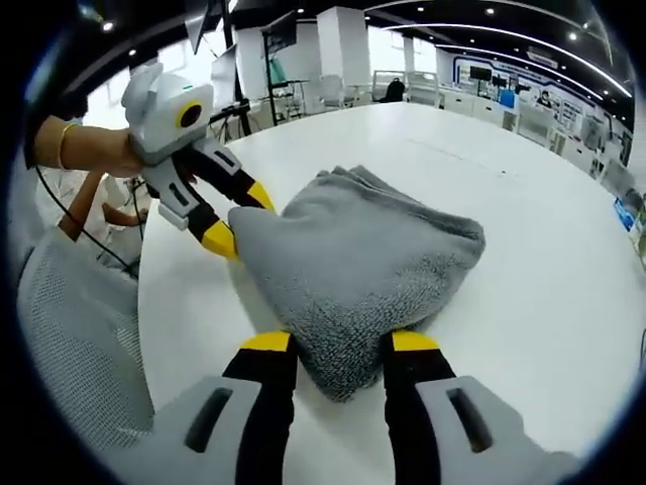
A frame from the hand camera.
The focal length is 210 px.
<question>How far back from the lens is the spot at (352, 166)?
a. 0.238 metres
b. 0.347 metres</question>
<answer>b.</answer>
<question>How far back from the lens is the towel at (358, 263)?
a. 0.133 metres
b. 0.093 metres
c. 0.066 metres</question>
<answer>a.</answer>
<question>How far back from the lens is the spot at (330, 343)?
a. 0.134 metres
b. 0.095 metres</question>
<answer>b.</answer>
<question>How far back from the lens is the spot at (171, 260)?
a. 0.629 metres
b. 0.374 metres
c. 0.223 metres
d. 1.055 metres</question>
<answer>c.</answer>
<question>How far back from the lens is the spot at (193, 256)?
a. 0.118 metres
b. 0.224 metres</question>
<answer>b.</answer>
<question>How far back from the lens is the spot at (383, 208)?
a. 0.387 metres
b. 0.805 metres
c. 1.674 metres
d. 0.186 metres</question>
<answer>d.</answer>
